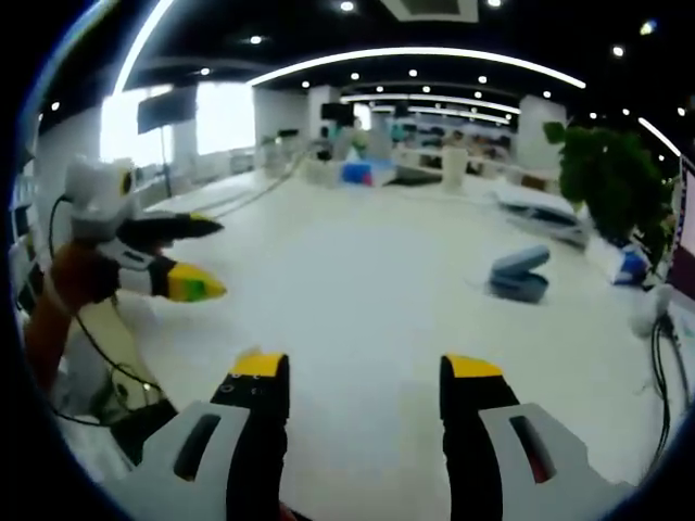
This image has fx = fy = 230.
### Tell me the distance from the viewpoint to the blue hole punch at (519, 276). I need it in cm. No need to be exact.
19 cm

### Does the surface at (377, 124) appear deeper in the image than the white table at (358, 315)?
Yes

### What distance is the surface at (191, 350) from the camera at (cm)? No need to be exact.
13 cm

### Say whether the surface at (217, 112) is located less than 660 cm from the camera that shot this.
Yes

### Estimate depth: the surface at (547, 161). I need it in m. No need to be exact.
3.17 m

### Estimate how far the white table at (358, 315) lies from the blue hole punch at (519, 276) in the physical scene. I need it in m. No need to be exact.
0.16 m

